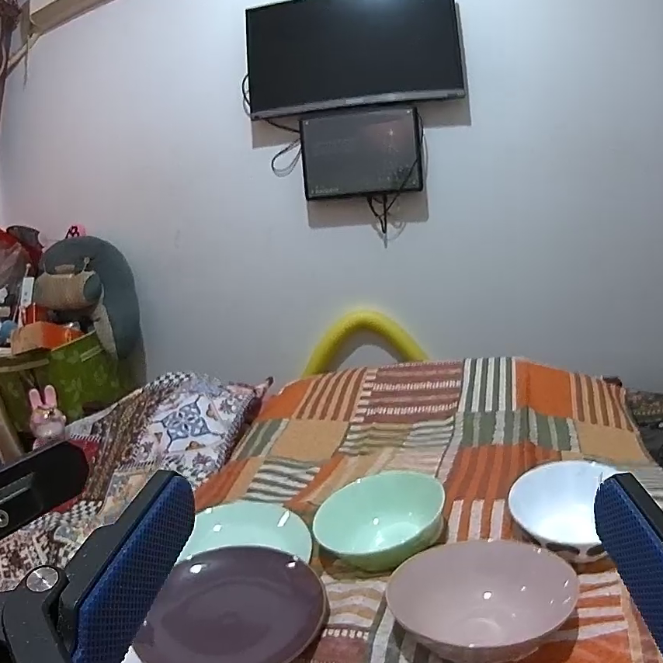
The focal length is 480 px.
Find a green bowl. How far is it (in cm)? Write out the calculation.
Position in the image: (379, 515)
Endpoints: (316, 541), (443, 504)
Span in pixels = sqrt((443 - 316)^2 + (541 - 504)^2) = 132 px
True span: about 13.9 cm
Distance from the camera = focal length * true span / span in pixels = 480 * 13.9 / 132 = 50.5 cm
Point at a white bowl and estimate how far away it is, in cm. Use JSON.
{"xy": [561, 507], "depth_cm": 49.7}
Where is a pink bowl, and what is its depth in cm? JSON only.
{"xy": [481, 600], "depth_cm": 39.4}
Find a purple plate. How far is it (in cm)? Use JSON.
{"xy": [229, 613], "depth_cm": 40.0}
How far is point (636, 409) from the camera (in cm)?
151.9
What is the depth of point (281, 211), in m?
1.618
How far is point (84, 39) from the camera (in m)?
1.429
